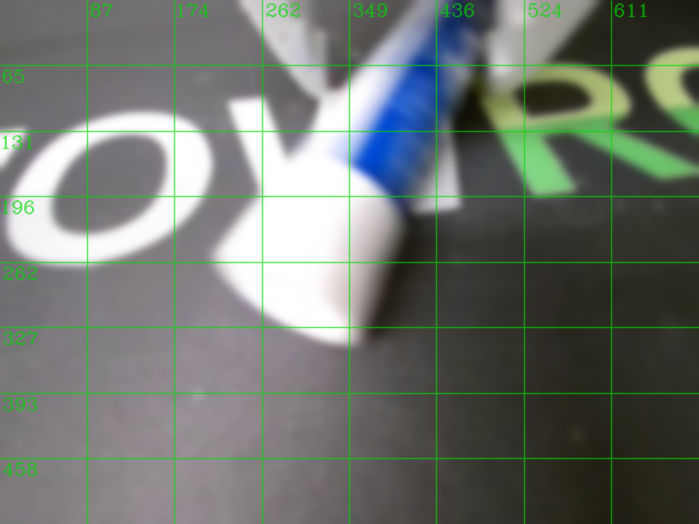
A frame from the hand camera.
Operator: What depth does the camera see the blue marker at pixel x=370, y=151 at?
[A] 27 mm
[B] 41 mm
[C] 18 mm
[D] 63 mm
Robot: D
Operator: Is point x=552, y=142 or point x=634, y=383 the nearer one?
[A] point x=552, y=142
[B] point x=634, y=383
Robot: B
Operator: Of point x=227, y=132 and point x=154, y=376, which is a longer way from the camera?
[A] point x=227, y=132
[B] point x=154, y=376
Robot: A
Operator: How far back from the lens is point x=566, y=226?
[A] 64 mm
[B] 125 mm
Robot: A
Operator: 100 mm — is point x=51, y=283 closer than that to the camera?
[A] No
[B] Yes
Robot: B
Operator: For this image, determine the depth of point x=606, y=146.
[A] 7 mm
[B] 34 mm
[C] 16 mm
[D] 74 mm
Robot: D
